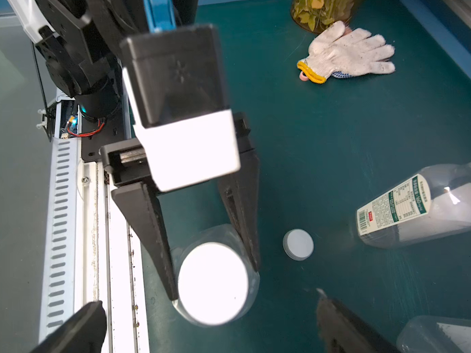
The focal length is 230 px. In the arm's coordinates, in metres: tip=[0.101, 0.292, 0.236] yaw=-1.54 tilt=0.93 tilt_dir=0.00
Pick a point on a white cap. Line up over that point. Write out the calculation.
White cap: at (213, 278)
Where the gripper would land: (207, 314)
Offset right in the picture ~ 0.002 m
Offset up in the picture ~ 0.016 m
Picture right, in the arm's axes = (cos(yaw), sin(yaw)) = (cos(-1.54), sin(-1.54)) = (0.031, -1.000)
Picture up, in the arm's axes = (-sin(yaw), cos(yaw)) = (1.000, 0.031)
Move = offset right * picture right + offset up * picture up = 0.002 * (0.031, -1.000) + 0.016 * (1.000, 0.031) = (0.016, -0.002) m
Target = tip + move = (0.101, 0.292) + (0.016, -0.002) = (0.117, 0.290) m
Length of the move = sqrt(0.016**2 + (-0.002)**2) = 0.016 m
Lined up before the move (within 0.02 m)? 0.016 < 0.02, so yes
